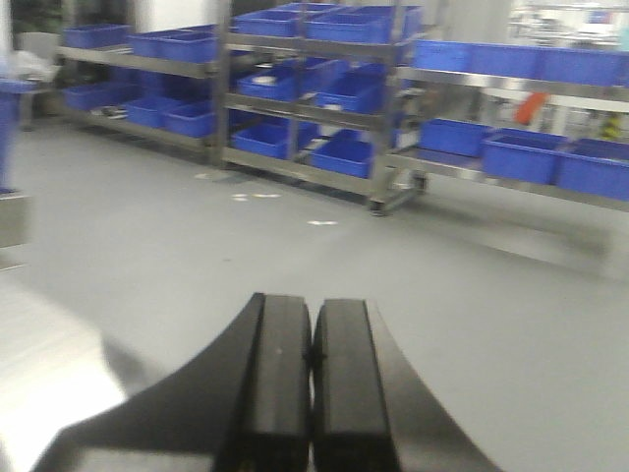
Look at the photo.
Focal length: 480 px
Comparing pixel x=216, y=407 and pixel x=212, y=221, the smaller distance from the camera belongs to pixel x=216, y=407.
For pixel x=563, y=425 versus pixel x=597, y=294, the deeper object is pixel x=597, y=294.
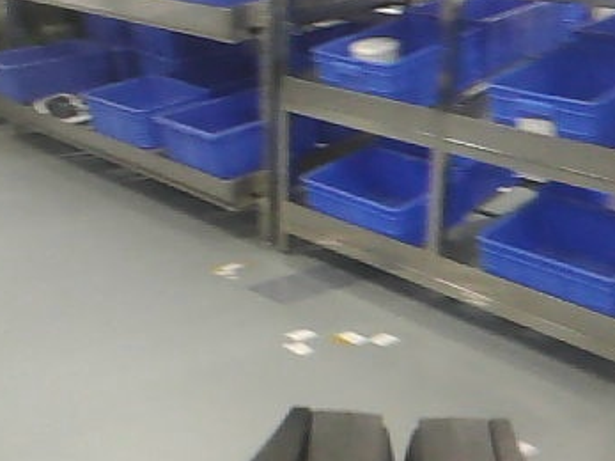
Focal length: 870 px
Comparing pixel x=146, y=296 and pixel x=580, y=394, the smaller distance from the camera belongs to pixel x=580, y=394.
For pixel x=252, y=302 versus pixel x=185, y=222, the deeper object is pixel x=185, y=222.
